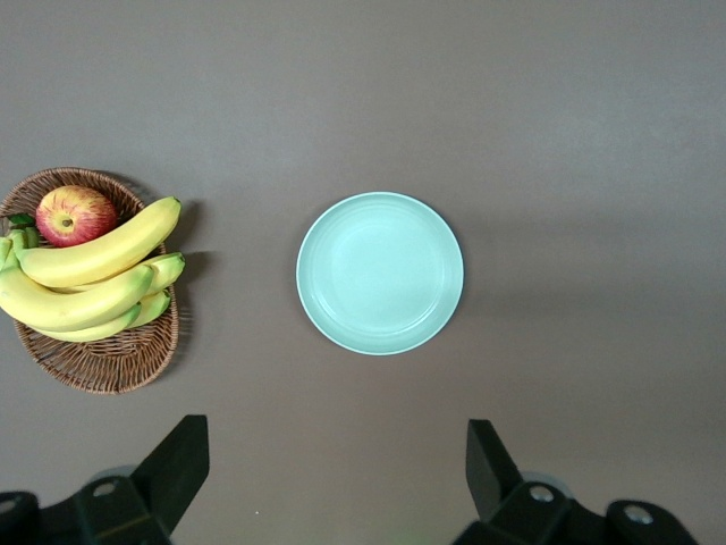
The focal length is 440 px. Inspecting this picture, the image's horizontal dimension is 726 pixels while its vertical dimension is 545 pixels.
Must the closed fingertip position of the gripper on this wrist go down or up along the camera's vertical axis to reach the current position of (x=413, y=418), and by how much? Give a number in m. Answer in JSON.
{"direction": "down", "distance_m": 0.128}

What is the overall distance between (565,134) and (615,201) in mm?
102

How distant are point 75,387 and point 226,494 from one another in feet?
0.821

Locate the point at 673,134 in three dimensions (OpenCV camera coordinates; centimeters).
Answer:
(35.7, -16.6, 50.7)

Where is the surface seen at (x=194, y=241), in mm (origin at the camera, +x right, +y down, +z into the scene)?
(-214, -45, 545)

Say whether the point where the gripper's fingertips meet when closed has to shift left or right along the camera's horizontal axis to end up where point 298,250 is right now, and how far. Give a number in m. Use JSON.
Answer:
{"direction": "left", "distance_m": 0.073}

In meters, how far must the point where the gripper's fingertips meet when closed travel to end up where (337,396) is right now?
0.435

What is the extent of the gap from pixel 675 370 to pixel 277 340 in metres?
0.522

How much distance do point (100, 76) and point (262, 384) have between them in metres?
0.420

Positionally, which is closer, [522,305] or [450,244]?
[450,244]

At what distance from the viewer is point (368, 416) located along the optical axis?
59.3 centimetres

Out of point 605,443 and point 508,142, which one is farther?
point 605,443

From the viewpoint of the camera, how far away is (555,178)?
52.1 centimetres

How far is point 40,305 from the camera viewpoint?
45.4 centimetres

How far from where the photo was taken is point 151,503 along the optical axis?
113 millimetres

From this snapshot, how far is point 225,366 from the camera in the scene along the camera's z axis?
22.88 inches

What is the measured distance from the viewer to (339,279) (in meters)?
0.548

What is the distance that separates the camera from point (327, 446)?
1.982 ft

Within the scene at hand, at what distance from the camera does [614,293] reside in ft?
1.803

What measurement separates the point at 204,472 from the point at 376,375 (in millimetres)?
440

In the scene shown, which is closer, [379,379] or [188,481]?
[188,481]

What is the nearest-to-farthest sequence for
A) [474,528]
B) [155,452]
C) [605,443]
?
[474,528]
[155,452]
[605,443]

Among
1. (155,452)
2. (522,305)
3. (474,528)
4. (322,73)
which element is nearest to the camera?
(474,528)

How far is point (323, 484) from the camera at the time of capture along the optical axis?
61.7cm

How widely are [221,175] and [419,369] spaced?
0.347m

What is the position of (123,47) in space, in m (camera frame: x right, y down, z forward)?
(-0.278, -0.263, 0.498)

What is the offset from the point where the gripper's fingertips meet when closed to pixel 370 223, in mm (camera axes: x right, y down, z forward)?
(15, -127, 366)
